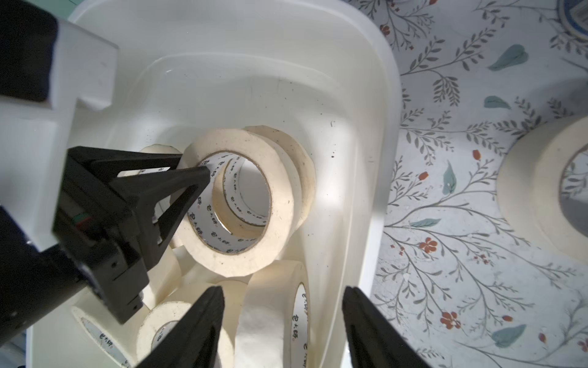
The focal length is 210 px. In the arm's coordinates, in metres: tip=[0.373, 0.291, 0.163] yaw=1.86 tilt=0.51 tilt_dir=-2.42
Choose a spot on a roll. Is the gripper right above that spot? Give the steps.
Roll: at (274, 318)
Spot straight below the gripper: (315, 226)
Offset right in the picture ≈ -0.020 m
Offset up in the picture ≈ -0.041 m
Picture right, in the arm's axes = (cos(yaw), sin(yaw)) = (cos(1.86), sin(1.86)) = (-0.285, 0.958)
Picture up, in the arm's axes = (-sin(yaw), cos(yaw)) = (-0.958, -0.285)
Move = offset right · picture right + offset up · picture up = -0.020 · (-0.285, 0.958) + (-0.041) · (-0.958, -0.285) = (0.045, -0.007) m
Target = tip + move = (0.373, 0.291) + (0.045, -0.007) = (0.418, 0.284) m
Distance to move = √(0.045² + (-0.007)²) = 0.046 m
Lined up (within 0.02 m)? 0.046 ≥ 0.02, so no
